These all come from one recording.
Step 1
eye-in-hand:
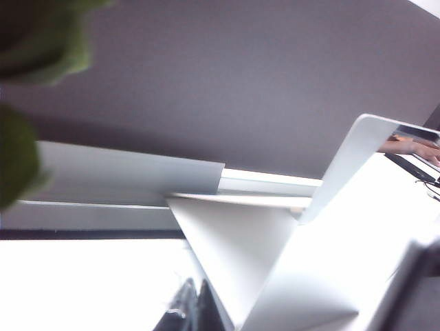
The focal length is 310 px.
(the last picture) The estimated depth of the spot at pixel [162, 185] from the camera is 43.5 cm.
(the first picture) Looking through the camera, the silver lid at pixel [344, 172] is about 20.6 cm away.
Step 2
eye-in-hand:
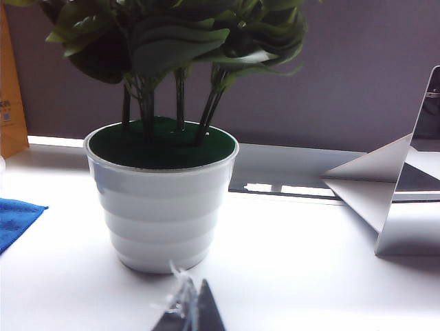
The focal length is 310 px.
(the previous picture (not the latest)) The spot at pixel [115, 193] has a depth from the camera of 40.8 cm.
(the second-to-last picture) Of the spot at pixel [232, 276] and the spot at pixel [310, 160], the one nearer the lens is the spot at pixel [232, 276].
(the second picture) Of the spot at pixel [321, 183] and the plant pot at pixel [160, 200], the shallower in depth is the plant pot at pixel [160, 200].
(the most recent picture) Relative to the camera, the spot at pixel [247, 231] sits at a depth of 42.1 cm.
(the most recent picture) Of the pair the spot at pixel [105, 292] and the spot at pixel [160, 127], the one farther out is the spot at pixel [160, 127].
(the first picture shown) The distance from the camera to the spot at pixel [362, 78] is 50.0 cm.
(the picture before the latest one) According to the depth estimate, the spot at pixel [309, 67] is 45.5 cm from the camera.
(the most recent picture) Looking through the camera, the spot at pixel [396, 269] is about 37.0 cm away.
